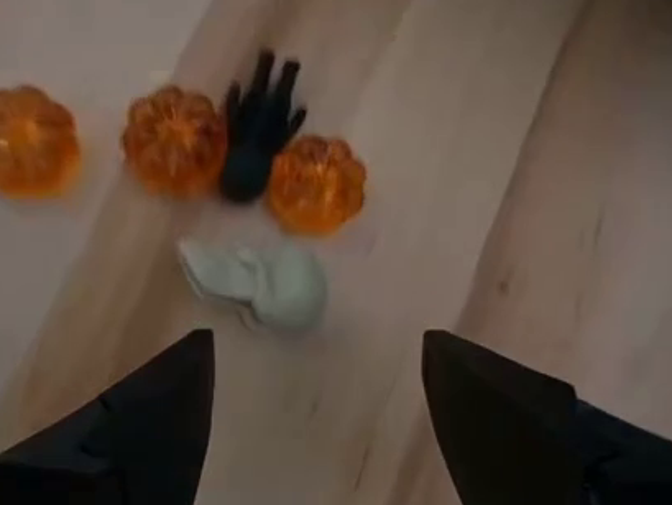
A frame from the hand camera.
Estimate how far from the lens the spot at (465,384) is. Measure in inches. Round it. 4 in
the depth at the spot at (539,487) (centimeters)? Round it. 7 cm
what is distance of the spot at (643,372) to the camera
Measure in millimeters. 162 mm
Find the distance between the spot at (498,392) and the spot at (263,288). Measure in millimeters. 65 mm
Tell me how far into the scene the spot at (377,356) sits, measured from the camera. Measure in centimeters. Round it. 14 cm
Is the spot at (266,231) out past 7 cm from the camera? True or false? True
